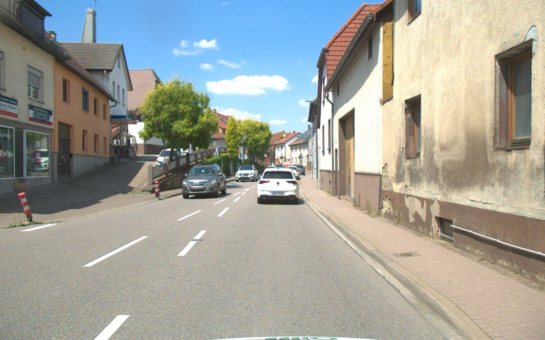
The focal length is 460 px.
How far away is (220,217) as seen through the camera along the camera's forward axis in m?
13.8

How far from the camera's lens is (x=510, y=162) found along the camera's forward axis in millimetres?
5919

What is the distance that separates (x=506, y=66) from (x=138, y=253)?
652 centimetres

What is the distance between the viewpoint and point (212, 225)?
11746 mm

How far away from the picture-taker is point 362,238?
9170 mm

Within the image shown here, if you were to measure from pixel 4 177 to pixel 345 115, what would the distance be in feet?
48.7

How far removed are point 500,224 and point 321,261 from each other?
107 inches

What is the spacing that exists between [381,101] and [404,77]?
2020 mm

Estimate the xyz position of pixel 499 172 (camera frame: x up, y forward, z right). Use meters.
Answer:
(-0.07, 6.16, 3.00)

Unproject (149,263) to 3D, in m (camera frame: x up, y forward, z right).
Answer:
(-1.46, 7.28, -2.02)

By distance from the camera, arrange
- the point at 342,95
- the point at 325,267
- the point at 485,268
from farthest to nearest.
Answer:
the point at 342,95
the point at 325,267
the point at 485,268

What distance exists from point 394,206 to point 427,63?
142 inches

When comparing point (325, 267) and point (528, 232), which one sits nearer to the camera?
point (528, 232)

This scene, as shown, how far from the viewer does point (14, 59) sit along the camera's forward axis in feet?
66.4

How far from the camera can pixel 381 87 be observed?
40.3 ft

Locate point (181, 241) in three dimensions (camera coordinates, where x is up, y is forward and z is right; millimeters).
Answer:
(-1444, 9291, -1938)

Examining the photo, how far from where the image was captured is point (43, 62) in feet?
76.8

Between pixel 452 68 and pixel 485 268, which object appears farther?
pixel 452 68

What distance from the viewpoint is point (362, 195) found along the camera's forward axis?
15108 millimetres

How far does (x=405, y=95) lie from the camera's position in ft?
33.1

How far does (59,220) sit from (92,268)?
772 cm

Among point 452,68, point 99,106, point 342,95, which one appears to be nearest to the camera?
point 452,68

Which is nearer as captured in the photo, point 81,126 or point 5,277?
point 5,277
